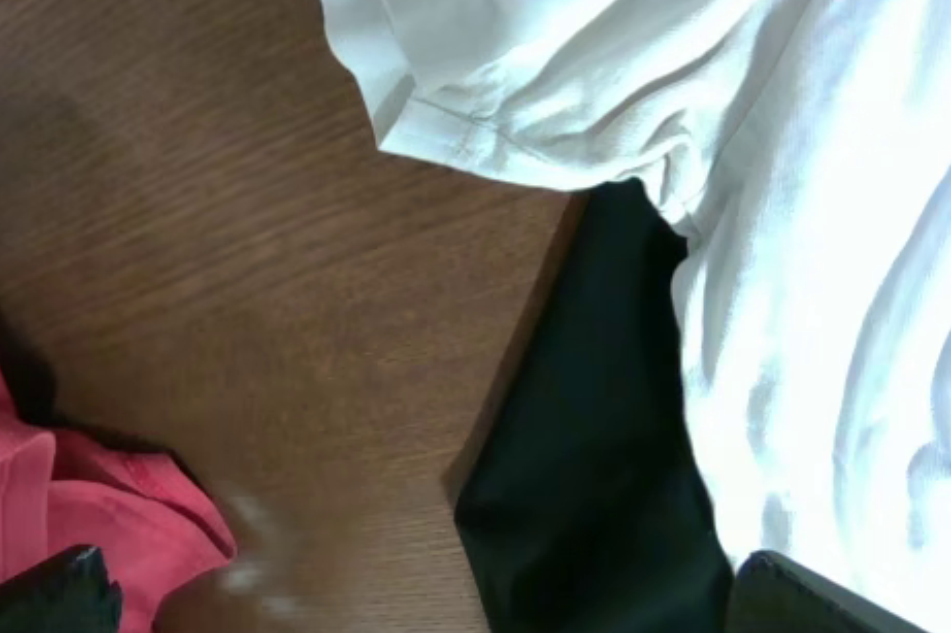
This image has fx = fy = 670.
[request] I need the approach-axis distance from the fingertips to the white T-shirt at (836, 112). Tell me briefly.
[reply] 6.2 cm ahead.
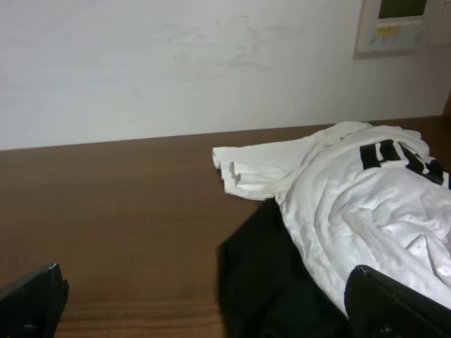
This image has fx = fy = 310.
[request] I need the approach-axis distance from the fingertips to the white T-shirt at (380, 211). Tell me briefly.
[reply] 21.0 cm ahead.
